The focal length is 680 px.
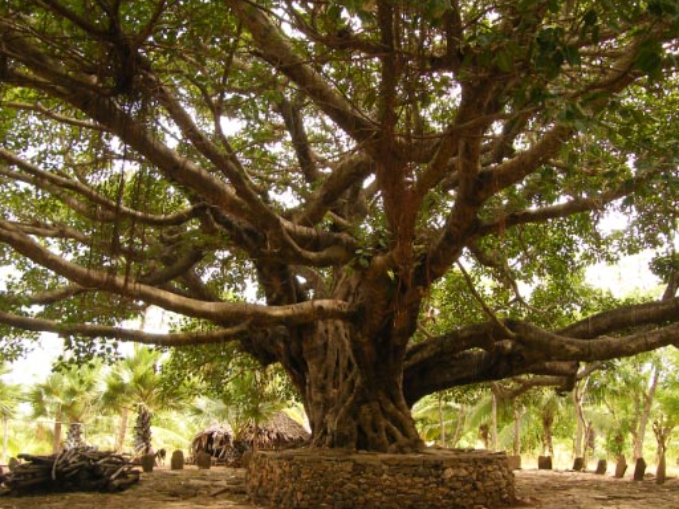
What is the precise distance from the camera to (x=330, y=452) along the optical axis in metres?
9.63

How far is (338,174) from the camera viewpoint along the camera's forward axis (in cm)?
920

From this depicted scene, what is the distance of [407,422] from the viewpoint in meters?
10.4

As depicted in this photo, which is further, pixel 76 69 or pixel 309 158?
pixel 309 158

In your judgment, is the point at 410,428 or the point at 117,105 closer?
the point at 117,105

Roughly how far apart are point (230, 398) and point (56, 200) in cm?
576

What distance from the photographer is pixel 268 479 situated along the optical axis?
9856 millimetres

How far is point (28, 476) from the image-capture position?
34.7 ft

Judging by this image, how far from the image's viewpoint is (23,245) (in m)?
6.91

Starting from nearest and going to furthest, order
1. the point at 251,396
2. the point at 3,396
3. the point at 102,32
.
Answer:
the point at 102,32 → the point at 251,396 → the point at 3,396

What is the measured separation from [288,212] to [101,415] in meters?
15.9

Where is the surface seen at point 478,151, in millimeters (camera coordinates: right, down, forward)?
(1340, -992, 6619)

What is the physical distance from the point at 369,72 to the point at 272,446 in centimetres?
1405

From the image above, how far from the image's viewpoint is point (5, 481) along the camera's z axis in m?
10.5

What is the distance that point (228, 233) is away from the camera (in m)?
9.59

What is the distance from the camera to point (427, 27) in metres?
5.49

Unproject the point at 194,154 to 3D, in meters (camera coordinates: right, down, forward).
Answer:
(-1.87, -1.29, 8.90)

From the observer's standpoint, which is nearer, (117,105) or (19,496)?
(117,105)

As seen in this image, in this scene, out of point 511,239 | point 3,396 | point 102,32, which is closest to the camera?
point 102,32

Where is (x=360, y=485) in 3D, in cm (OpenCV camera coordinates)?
(27, 309, 903)

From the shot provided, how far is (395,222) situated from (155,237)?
4544mm

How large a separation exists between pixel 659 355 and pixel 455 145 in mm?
22647

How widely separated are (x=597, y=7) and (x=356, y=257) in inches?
155
